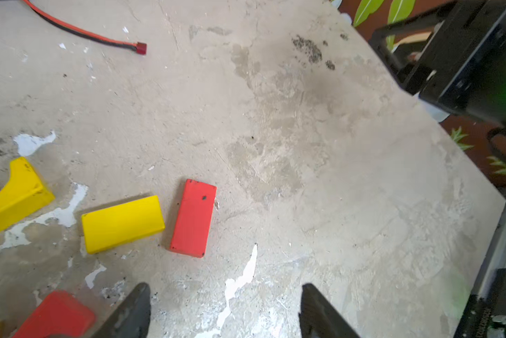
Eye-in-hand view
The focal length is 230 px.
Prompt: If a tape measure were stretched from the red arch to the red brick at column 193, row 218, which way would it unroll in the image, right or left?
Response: right

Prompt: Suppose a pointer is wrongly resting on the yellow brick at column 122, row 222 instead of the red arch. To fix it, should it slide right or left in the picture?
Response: left

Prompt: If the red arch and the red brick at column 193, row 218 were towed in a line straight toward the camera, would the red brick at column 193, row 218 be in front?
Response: no

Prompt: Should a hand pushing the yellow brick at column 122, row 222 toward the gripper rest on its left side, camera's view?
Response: yes

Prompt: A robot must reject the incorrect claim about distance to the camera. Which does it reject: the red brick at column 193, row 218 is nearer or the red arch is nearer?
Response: the red brick is nearer

